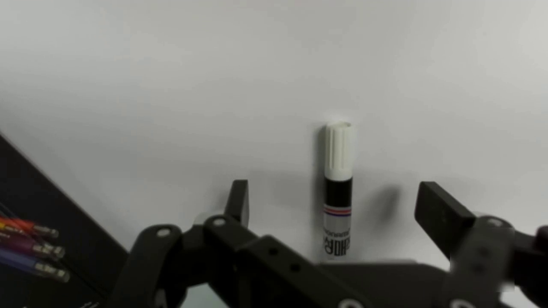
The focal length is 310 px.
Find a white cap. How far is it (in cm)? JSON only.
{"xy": [339, 129], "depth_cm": 15.7}
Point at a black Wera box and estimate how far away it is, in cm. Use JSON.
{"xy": [61, 257], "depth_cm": 16.9}
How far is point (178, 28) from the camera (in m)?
0.151
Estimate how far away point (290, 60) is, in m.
0.154
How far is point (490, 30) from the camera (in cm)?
14.5
